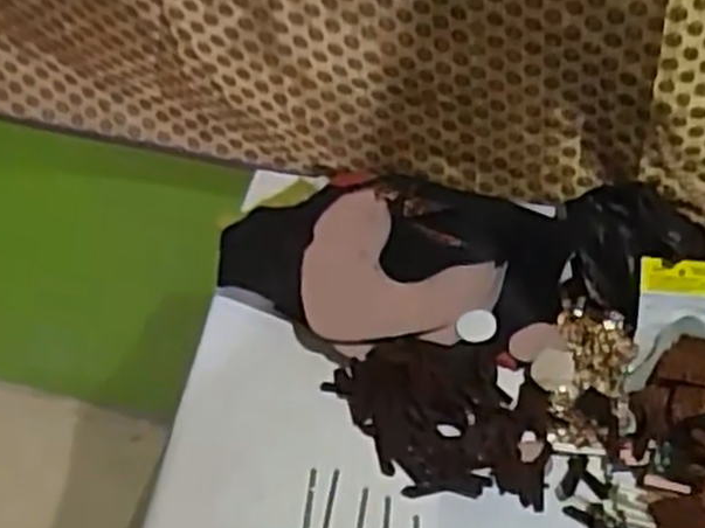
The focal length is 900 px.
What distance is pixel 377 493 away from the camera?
0.726 meters

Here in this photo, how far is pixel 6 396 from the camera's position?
170.2 centimetres

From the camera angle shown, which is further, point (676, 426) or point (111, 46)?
point (111, 46)

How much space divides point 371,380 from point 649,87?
383mm

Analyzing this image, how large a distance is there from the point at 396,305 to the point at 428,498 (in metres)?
0.177

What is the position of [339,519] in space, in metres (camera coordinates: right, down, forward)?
(-0.010, 0.202, 0.712)

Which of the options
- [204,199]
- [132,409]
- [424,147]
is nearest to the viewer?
[424,147]

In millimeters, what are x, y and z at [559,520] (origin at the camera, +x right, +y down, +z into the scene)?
(167, 207, 718)

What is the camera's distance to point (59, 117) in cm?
111.9

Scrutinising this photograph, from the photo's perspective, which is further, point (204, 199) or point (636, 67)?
point (204, 199)

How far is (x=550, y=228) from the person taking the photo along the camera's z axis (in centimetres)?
85.2

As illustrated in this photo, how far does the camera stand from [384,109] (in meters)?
0.967

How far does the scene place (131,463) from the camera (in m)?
1.700

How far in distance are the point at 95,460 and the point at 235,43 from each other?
103.4 cm

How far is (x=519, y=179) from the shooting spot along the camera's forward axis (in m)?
0.992

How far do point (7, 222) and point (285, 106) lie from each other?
0.600 m

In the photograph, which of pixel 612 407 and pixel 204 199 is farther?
pixel 204 199

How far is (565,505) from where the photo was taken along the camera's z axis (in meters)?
0.723

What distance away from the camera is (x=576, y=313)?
0.808m

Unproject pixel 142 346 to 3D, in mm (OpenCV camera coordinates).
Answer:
(-366, 144, 1591)

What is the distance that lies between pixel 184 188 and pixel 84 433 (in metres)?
0.700

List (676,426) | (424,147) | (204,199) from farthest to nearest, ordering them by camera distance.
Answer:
(204,199)
(424,147)
(676,426)

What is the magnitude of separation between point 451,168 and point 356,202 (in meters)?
0.164
